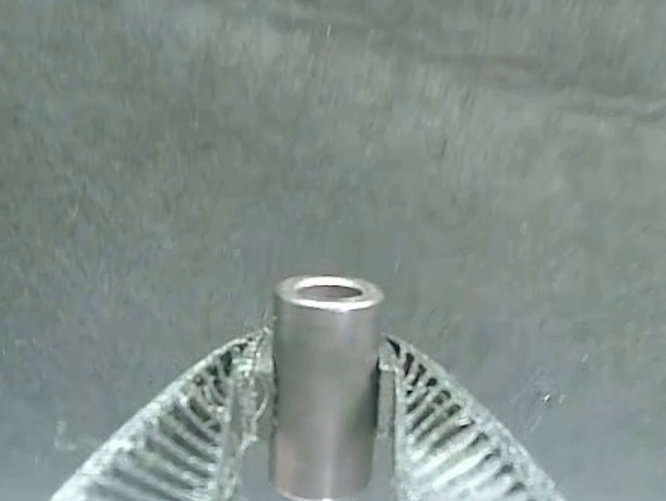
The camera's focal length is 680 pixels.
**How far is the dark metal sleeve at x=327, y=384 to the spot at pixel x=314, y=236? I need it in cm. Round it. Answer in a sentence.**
It comes to 12 cm.

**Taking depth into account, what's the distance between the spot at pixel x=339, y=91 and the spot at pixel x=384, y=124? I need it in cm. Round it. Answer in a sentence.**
It comes to 2 cm.

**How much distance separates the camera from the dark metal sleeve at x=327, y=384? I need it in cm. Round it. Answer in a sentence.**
I'd say 12 cm.

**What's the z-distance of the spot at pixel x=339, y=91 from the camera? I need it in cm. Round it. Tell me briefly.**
Around 24 cm.

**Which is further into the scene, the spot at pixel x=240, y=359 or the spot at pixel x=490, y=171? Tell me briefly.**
the spot at pixel x=490, y=171

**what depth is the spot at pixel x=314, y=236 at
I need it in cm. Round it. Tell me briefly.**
Close to 24 cm.

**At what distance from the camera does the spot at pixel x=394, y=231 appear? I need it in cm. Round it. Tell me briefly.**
About 24 cm.

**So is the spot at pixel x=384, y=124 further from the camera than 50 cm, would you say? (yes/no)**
no

